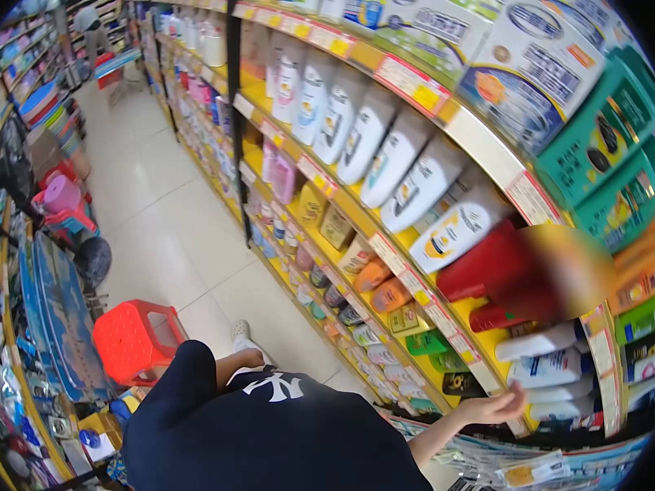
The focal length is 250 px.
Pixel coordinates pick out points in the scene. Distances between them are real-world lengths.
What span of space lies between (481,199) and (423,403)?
31.53 inches

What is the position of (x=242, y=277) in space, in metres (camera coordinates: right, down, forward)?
(-0.485, 0.182, 1.364)

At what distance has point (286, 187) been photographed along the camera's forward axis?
2.217 feet

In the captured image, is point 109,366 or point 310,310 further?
point 310,310

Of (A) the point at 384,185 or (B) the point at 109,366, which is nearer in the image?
(A) the point at 384,185

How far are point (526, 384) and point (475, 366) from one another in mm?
124

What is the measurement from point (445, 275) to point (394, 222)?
13.5 cm

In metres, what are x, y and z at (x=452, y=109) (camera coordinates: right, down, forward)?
(0.139, -0.148, 0.221)

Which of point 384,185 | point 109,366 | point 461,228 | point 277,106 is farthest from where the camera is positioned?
point 109,366

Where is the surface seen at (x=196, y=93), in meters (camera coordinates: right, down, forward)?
(-0.552, -0.669, 0.833)

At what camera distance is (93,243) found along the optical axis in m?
1.131

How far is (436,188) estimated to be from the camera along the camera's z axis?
1.067ft

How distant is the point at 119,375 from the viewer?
629mm

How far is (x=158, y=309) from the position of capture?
99.4cm

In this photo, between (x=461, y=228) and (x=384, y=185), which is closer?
(x=461, y=228)

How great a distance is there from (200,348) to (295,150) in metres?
0.425

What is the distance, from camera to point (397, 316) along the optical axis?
612mm

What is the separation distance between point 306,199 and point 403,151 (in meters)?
0.334

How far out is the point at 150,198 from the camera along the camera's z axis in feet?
4.879

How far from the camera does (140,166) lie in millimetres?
1619

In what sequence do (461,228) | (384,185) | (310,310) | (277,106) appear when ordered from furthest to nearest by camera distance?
(310,310)
(277,106)
(384,185)
(461,228)

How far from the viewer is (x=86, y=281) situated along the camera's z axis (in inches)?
40.04

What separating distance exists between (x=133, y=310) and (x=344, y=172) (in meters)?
0.945
